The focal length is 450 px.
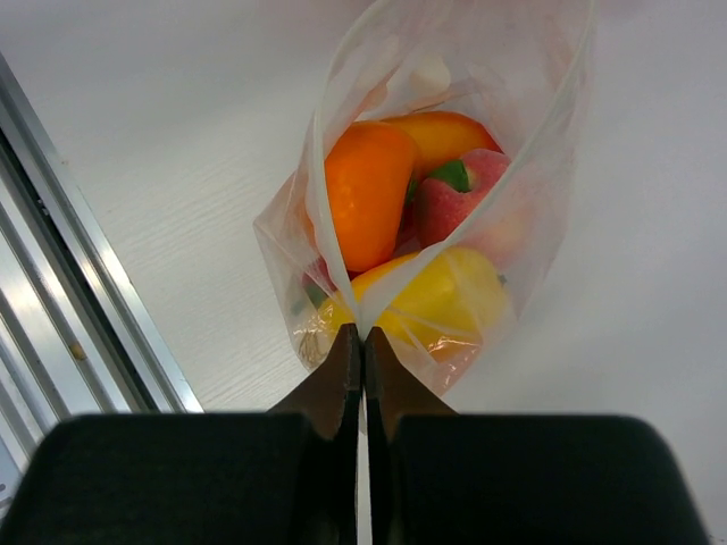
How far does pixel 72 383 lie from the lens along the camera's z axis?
0.327 m

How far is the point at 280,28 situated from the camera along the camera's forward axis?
0.346 metres

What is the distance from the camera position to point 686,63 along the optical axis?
0.367 meters

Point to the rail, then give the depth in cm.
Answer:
[80,318], 33.2 cm

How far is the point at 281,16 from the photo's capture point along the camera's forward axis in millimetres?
346

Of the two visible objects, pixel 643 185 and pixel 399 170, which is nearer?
pixel 399 170

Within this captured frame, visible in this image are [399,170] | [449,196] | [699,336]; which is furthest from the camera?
[699,336]

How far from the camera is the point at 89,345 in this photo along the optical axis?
0.330 metres

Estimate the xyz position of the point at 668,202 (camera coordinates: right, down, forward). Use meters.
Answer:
(0.246, -0.061, 0.361)

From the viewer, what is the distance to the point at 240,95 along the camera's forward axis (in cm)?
34.1

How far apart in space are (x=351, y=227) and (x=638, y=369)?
277 millimetres

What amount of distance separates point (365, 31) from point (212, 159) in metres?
0.158

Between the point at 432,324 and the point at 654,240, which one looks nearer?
the point at 432,324

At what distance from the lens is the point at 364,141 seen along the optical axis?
235 mm

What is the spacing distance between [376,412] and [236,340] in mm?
274

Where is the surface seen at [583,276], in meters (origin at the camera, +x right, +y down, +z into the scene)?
(0.172, -0.001, 0.353)

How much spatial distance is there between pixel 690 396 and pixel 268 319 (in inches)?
13.46

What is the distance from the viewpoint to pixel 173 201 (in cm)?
33.5
